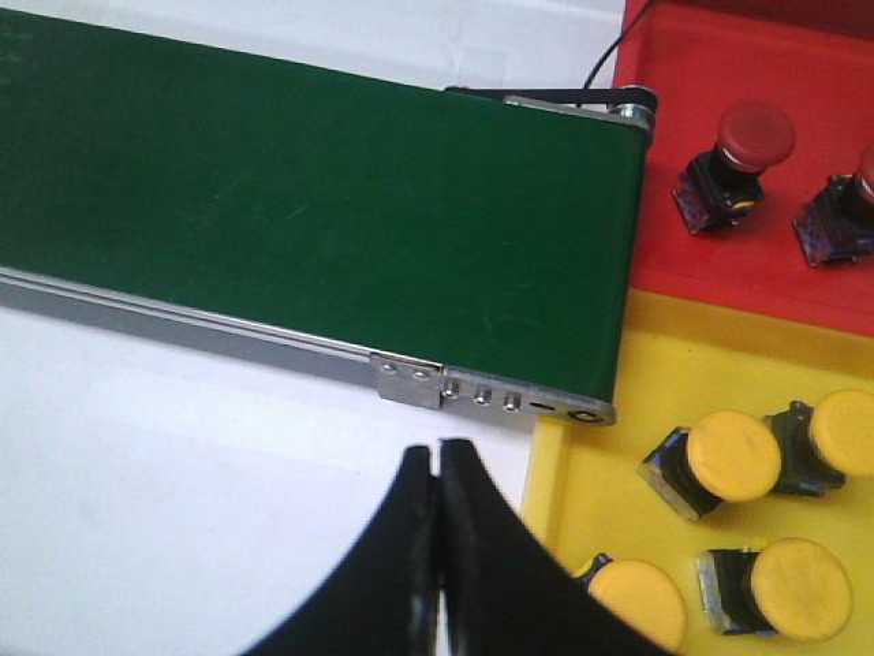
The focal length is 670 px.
Q: Should a person facing the camera turn left to look at the yellow tray at [693, 358]?
A: Yes
Q: Suppose the picture is rotated 360 degrees. Which side of the gripper would the yellow button at [802, 593] then be on, right or left?
A: Right
Q: In a y-up frame laid over the photo, is the y component of the offset vector from the yellow button at [802, 593] toward the red button at [757, 133] positive or negative?
A: Positive
